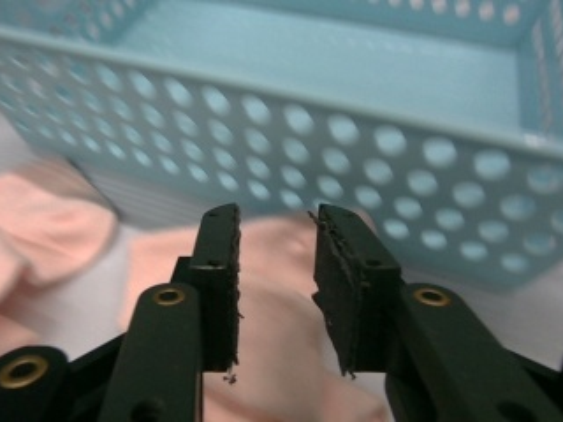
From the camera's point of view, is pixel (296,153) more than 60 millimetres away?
Yes
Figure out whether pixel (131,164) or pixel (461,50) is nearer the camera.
Pixel (131,164)
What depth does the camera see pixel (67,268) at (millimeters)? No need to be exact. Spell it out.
One hundred sixty-seven millimetres
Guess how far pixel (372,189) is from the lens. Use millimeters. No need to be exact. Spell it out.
One hundred forty-five millimetres
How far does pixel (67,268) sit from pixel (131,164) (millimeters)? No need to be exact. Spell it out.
Fifty-eight millimetres
